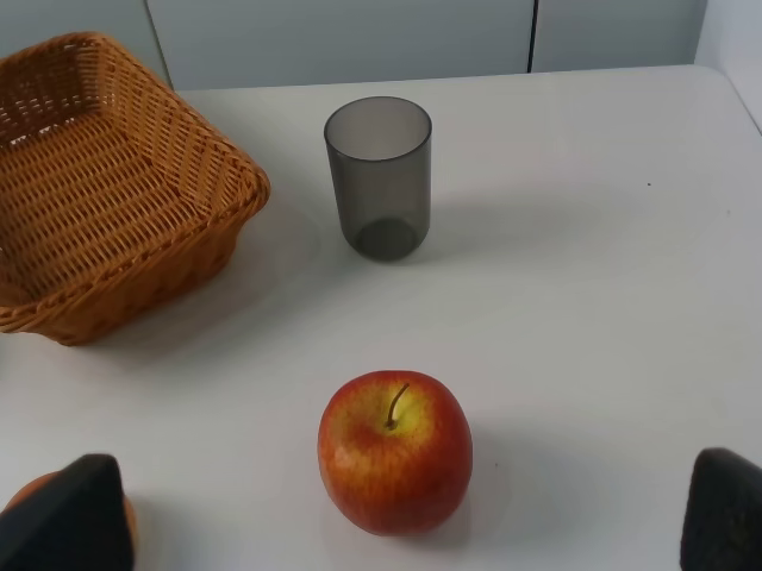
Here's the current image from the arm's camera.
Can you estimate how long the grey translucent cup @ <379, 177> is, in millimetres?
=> close to 112 millimetres
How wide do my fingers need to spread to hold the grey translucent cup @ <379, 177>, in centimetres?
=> About 6.4 centimetres, judging by the image.
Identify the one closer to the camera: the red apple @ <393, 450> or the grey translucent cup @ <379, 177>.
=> The nearer one is the red apple.
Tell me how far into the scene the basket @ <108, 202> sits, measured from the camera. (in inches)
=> Somewhere near 22.0 inches.
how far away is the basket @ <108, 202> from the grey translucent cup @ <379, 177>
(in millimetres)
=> approx 237 millimetres
